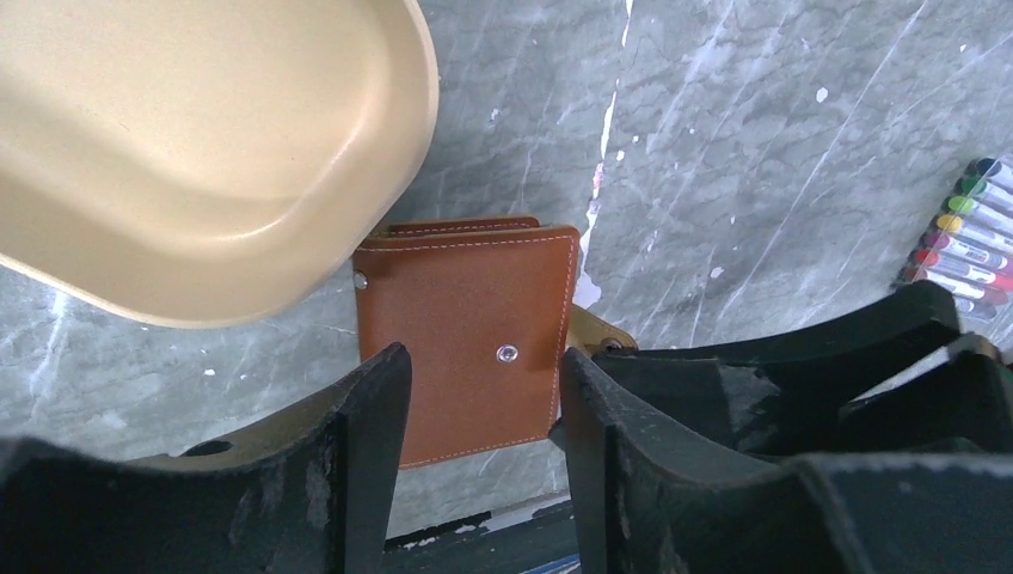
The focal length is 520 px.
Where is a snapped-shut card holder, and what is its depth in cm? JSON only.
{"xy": [462, 281], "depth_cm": 18.2}
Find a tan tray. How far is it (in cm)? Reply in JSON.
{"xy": [216, 122], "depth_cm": 14.6}
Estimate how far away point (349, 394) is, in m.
0.102
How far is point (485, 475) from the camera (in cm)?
26.9
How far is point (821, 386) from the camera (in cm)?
17.1
